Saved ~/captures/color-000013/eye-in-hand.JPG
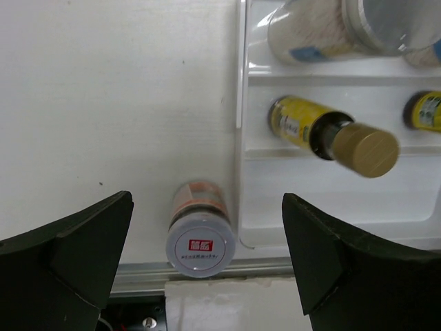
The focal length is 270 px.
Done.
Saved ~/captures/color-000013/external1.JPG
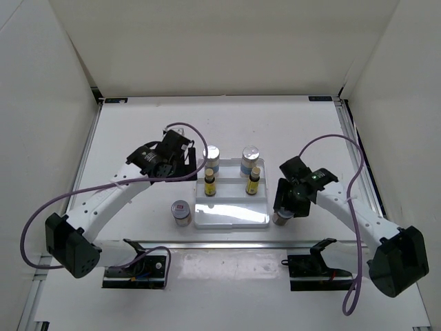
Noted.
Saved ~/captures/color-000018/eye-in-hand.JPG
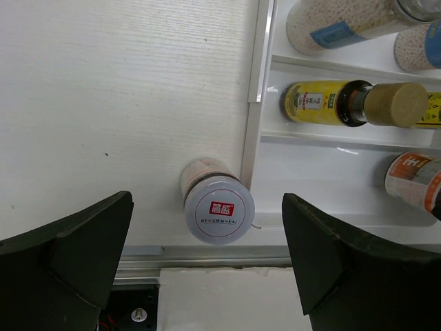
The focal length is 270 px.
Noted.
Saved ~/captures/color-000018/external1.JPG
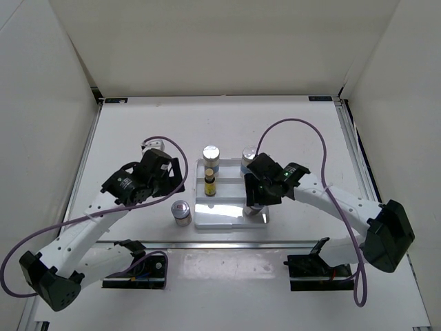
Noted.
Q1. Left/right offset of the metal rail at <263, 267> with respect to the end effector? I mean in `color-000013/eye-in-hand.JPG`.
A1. Close to 7.0cm to the right.

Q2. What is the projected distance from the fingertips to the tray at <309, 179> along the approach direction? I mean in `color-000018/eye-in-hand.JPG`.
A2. Approx. 12.4cm.

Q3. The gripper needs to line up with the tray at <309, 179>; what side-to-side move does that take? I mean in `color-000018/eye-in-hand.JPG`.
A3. 12.4cm to the right, approximately.

